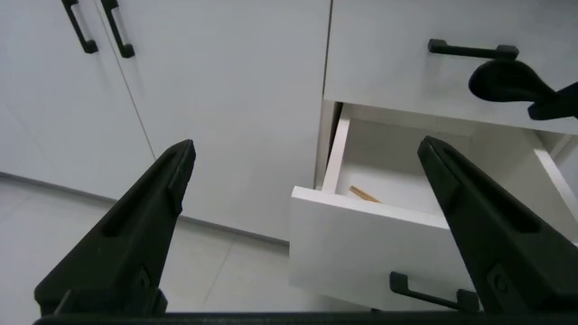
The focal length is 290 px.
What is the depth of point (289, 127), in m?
0.522
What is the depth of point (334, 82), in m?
0.450
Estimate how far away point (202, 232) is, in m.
0.840
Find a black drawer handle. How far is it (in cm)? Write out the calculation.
Pixel: (507, 52)
Edge pixels: (428, 45), (519, 53)
Size in pixels = sqrt((519 - 428)**2 + (53 - 45)**2) = 91 px
True size ~ 10.6 cm
Distance from the camera = focal length * true size / size in pixels = 290 * 10.6 / 91 = 33.8 cm
